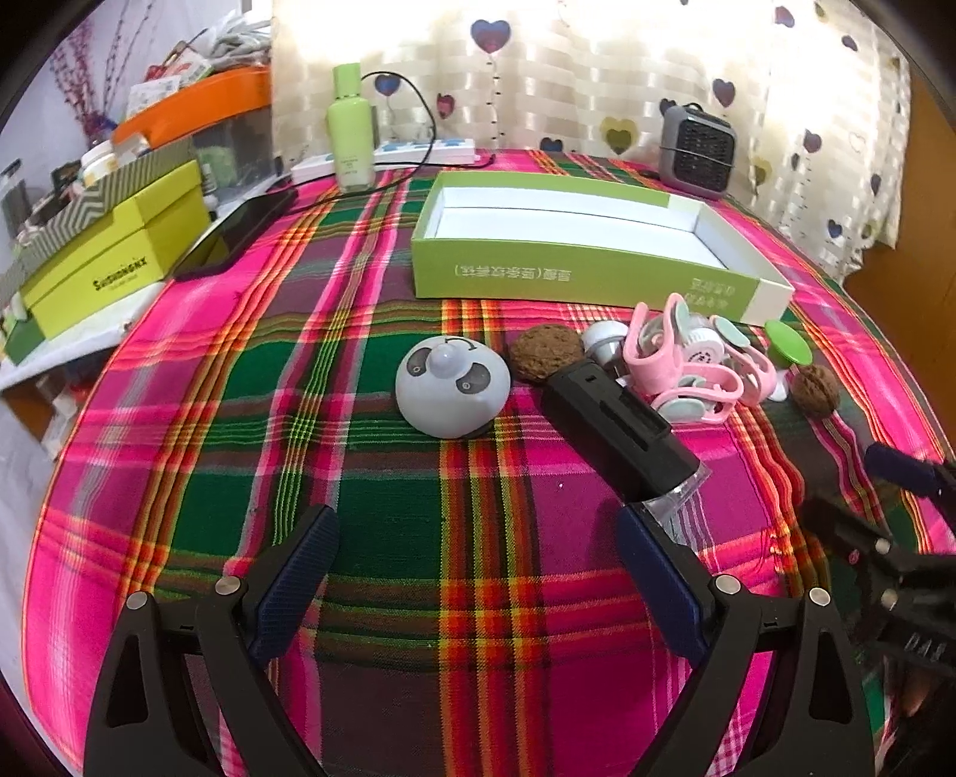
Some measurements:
Query: What's the as-the-crow-flies distance from the grey panda-faced ball @ (453, 384) to the green-and-white box @ (562, 254)? Report lengths in centimeters. Digits only.
Result: 9.0
Query: What's the as-the-crow-flies distance from the white power strip @ (453, 149) to the green bottle @ (350, 114)? Report lengths in centimeters. Digits only.
Result: 15.5
Query: Which is closer to where the photo was taken from, the green bottle or the white power strip?
Result: green bottle
Query: Estimate the grey panda-faced ball's real width, not how big it looks in the image. Report lengths in centimeters. Digits only.
Result: 4.3
